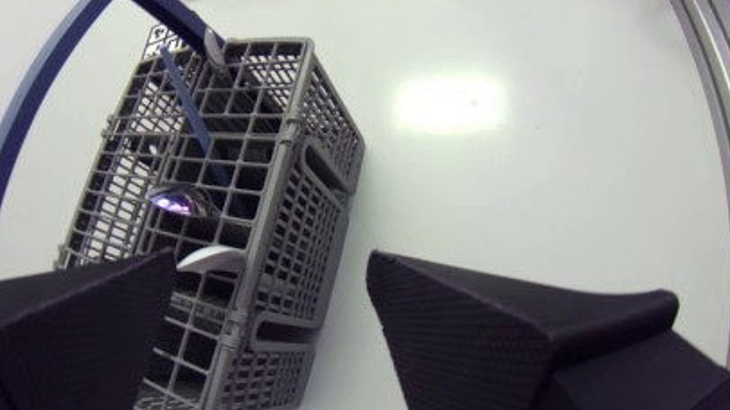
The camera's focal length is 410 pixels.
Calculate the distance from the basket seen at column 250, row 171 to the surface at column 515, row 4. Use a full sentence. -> The basket seen at column 250, row 171 and the surface at column 515, row 4 sit about 28.6 cm from each other.
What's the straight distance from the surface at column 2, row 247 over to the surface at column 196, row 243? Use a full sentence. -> The surface at column 196, row 243 lies at a distance from the surface at column 2, row 247 of about 48.5 cm.
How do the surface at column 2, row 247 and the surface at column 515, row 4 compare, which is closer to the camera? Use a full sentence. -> Between the surface at column 2, row 247 and the surface at column 515, row 4, the one more in the foreground is the surface at column 515, row 4.
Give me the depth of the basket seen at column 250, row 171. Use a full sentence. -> The basket seen at column 250, row 171 is at a depth of 19.6 cm.
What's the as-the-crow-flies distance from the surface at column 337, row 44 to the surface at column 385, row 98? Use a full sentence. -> The segment joining the surface at column 337, row 44 and the surface at column 385, row 98 has a length of 8.3 cm.
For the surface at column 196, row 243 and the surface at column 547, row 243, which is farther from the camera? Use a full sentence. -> In this photo, of the surface at column 196, row 243 and the surface at column 547, row 243, the more distant one is the surface at column 547, row 243.
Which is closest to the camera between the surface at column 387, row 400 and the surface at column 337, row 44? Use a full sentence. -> Looking at the surface at column 387, row 400 and the surface at column 337, row 44, what sits nearer the lens is the surface at column 387, row 400.
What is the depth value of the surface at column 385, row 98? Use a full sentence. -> The distance from the camera to the surface at column 385, row 98 is 32.9 cm.
